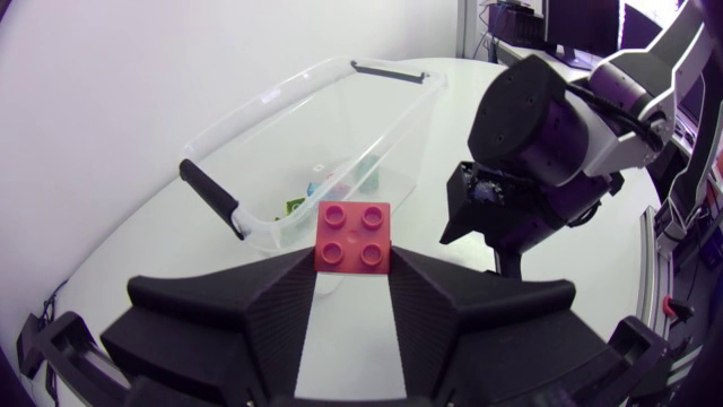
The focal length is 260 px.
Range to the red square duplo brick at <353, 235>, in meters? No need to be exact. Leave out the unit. 0.10
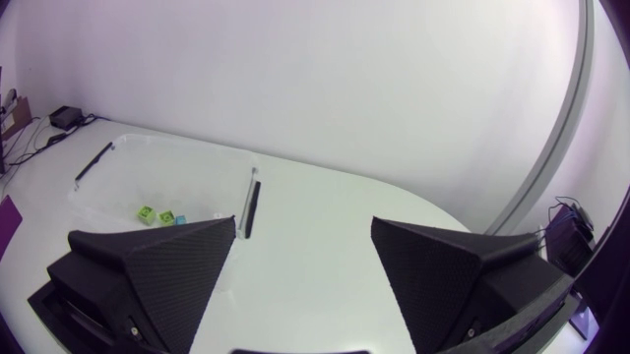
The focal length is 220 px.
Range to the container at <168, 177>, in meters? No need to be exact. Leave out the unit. 0.46
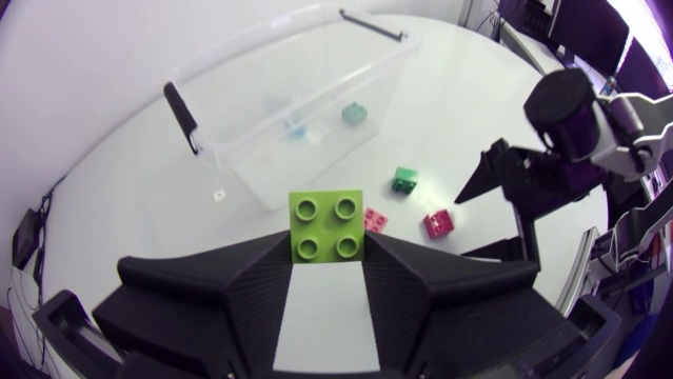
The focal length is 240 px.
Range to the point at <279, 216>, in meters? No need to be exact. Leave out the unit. 0.32
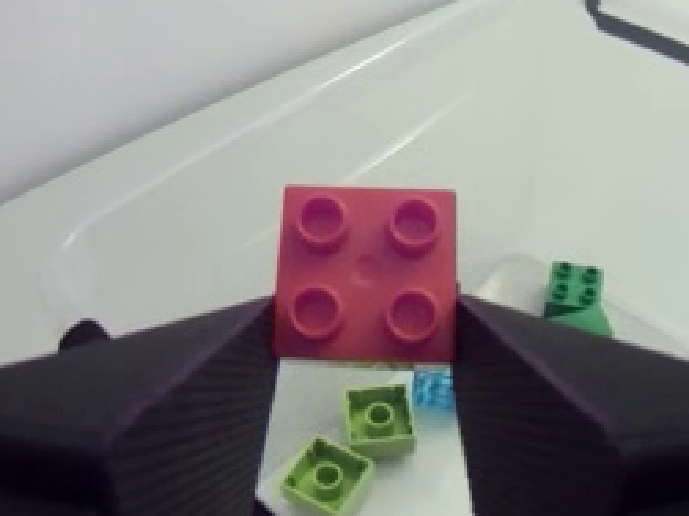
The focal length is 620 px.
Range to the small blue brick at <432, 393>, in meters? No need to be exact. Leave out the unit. 0.31
